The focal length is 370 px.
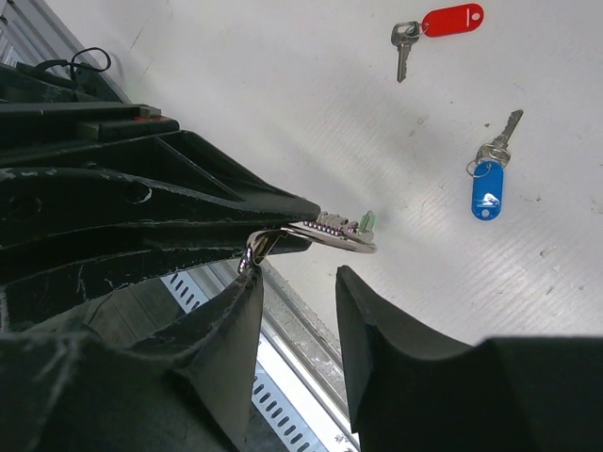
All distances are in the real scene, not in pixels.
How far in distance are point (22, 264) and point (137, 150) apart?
57 millimetres

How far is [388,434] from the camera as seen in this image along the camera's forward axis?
70 millimetres

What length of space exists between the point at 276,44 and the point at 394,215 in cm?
21.5

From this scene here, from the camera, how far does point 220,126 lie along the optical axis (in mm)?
411

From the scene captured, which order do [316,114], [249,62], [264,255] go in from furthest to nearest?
[249,62] → [316,114] → [264,255]

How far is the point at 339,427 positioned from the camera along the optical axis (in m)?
0.365

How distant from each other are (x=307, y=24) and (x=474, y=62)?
0.540 feet

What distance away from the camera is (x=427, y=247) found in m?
0.324

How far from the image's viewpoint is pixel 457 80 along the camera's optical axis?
0.311 meters

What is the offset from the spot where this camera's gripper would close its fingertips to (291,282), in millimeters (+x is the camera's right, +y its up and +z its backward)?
(-10, -39, -231)

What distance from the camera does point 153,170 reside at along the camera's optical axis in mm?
157

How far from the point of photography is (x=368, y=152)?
1.126 feet

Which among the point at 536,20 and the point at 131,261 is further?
the point at 536,20

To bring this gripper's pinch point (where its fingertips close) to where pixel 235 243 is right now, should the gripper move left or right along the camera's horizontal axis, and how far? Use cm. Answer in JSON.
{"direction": "left", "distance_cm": 2.8}

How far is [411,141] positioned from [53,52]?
53.0 centimetres

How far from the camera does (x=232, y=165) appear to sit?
17.7 centimetres

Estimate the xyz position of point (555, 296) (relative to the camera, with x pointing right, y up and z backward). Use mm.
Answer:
(199, -53, -286)

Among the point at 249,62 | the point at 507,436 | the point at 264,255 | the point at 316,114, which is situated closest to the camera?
the point at 507,436

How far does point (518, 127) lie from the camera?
293 millimetres

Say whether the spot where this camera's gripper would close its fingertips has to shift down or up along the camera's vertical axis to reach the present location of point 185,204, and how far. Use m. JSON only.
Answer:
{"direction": "up", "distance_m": 0.027}

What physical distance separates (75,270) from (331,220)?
11.1 centimetres

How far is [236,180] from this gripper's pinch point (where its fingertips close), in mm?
57

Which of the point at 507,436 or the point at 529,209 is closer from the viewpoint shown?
the point at 507,436

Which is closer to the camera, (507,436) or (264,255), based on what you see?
(507,436)

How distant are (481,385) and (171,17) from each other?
0.513 meters

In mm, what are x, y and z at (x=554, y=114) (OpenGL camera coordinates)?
(197, 89, -283)

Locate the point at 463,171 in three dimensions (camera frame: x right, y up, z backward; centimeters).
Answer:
(13.6, 4.8, -31.1)
